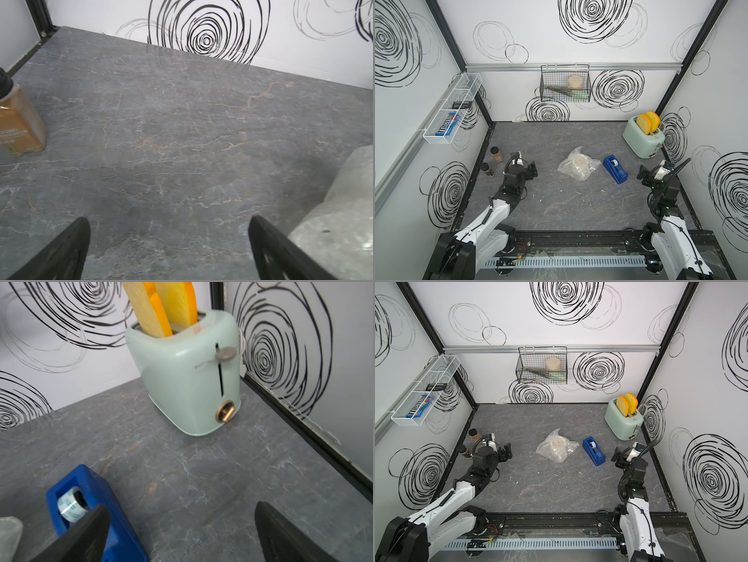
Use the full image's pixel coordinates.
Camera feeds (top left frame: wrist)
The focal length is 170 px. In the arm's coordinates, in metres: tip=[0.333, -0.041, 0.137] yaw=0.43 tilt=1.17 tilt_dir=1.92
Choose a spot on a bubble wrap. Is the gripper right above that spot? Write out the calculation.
Bubble wrap: pixel (366, 210)
Going straight down, the gripper lands at: (146, 253)
Offset right in the image ~ 0.212 m
Offset up in the image ~ 0.029 m
Image right, in the arm's axes = (cos(yaw), sin(yaw)) = (cos(0.43), sin(0.43)) = (0.909, 0.417)
Image up, in the arm's axes = (-sin(yaw), cos(yaw)) = (-0.417, 0.909)
Move = offset right * image right + offset up * image up = 0.212 * (0.909, 0.417) + 0.029 * (-0.417, 0.909) = (0.181, 0.115) m
New position = tip + move = (0.333, -0.041) + (0.181, 0.115) = (0.514, 0.074) m
Distance to move = sqrt(0.181**2 + 0.115**2) = 0.214 m
Lined up (within 0.02 m)? 0.214 >= 0.02, so no
